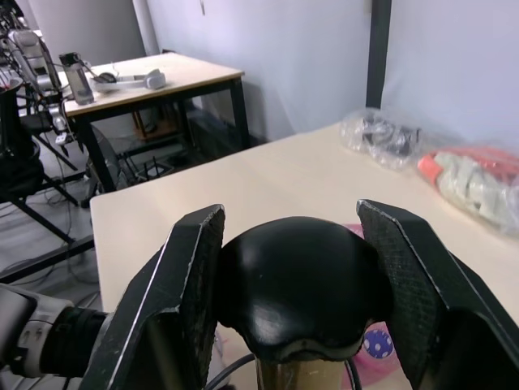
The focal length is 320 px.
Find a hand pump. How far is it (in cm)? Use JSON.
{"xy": [295, 284], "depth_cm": 7.0}
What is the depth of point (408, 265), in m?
0.067
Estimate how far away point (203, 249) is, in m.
0.073
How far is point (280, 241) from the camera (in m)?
0.079
